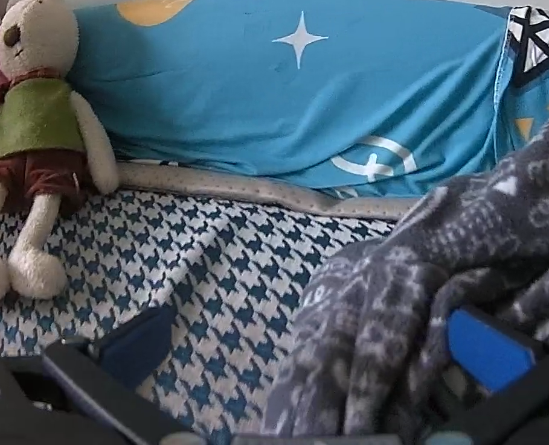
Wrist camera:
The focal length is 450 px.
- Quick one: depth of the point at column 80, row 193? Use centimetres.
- Estimated at 40.1cm.
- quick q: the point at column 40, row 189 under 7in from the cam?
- No
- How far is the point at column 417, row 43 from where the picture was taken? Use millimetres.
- About 345mm from the camera.
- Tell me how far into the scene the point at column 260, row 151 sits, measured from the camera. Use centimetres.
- About 42.3cm.
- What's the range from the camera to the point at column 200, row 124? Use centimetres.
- Looks like 43.9cm.
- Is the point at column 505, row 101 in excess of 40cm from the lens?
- No
